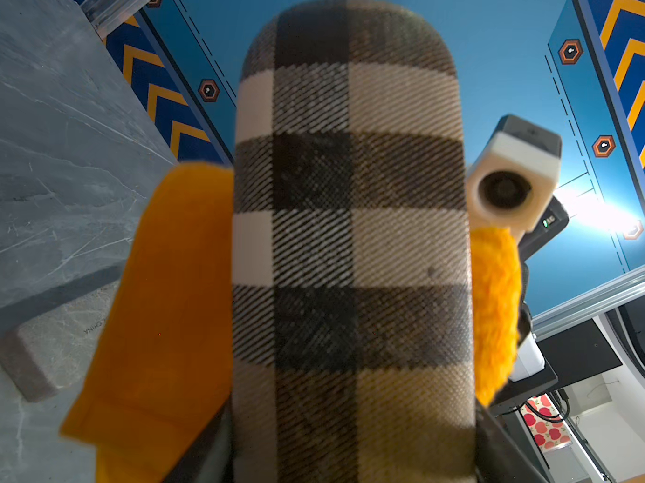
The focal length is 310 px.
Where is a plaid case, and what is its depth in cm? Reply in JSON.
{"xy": [355, 378], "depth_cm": 6.4}
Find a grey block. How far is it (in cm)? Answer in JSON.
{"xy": [44, 351], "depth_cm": 27.1}
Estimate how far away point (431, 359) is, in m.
0.067
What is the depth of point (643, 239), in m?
0.689
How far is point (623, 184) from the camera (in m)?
0.663
